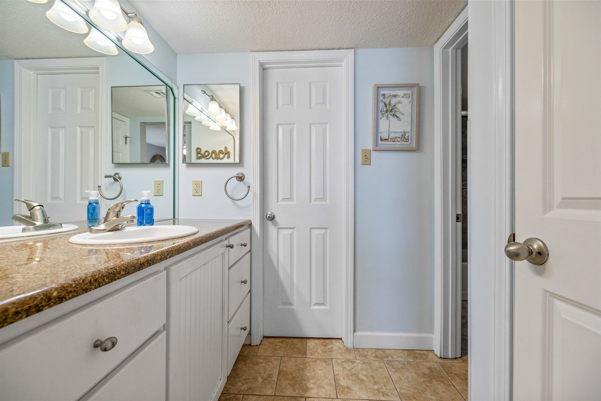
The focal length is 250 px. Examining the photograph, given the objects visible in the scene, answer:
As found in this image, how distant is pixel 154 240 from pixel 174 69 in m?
1.45

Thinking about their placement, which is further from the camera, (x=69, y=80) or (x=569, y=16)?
(x=69, y=80)

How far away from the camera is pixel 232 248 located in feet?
4.36

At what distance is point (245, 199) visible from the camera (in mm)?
1764

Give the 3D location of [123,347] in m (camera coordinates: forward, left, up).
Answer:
(0.55, 0.40, -0.33)

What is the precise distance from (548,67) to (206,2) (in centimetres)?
151

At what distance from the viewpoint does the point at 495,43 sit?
2.33 ft

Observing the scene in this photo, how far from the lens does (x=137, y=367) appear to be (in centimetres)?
60

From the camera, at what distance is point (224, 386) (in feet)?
4.14

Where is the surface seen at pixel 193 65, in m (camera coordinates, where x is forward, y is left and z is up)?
(1.77, 0.77, 0.98)

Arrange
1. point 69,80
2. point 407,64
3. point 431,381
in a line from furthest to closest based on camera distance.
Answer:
point 407,64
point 431,381
point 69,80

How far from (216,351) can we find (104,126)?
116 cm

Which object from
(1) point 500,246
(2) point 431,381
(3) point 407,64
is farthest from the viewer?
(3) point 407,64

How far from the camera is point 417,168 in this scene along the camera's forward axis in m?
1.67

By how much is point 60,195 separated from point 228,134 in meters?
1.00

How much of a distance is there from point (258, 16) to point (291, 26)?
21cm

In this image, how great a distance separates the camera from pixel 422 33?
1532 mm

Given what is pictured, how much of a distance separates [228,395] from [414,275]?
4.34ft

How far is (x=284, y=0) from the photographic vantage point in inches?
51.1

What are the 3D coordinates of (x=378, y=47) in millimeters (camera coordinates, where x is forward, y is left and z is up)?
(1673, -531, 1043)

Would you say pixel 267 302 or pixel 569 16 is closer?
pixel 569 16

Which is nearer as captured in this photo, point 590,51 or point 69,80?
point 590,51

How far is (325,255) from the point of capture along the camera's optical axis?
1.78m
